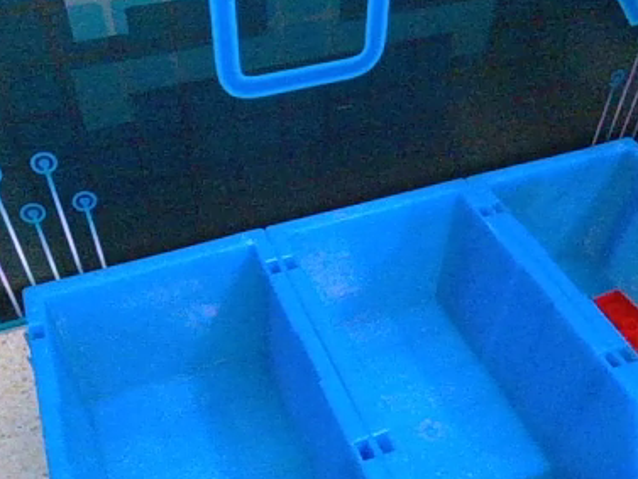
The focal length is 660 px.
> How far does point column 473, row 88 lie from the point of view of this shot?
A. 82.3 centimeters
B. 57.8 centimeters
B
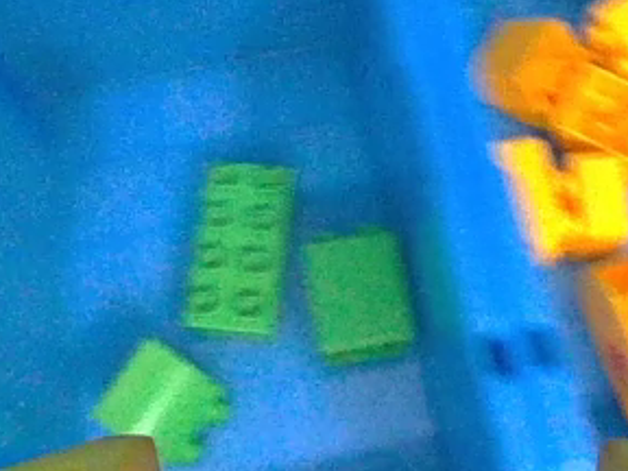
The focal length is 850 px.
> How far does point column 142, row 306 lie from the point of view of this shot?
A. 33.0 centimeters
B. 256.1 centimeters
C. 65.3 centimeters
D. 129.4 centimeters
A
